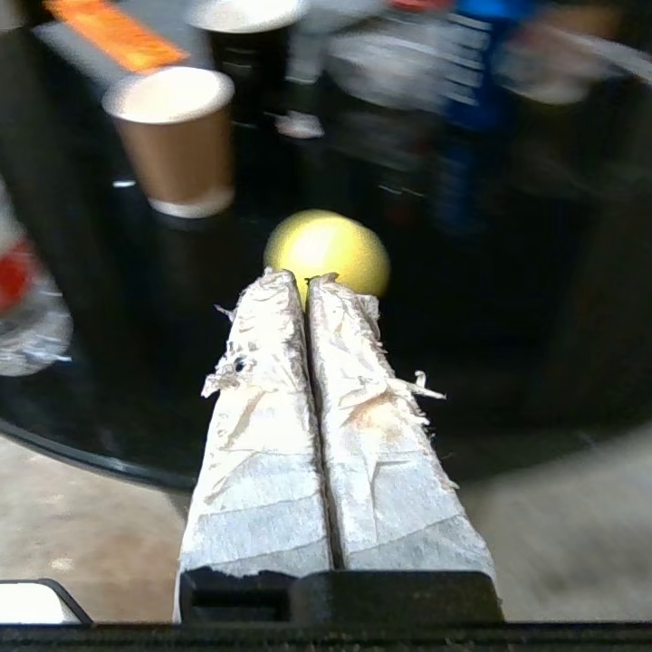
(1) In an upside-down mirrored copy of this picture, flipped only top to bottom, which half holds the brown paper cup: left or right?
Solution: Left.
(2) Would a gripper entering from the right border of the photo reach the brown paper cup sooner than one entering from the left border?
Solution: No.
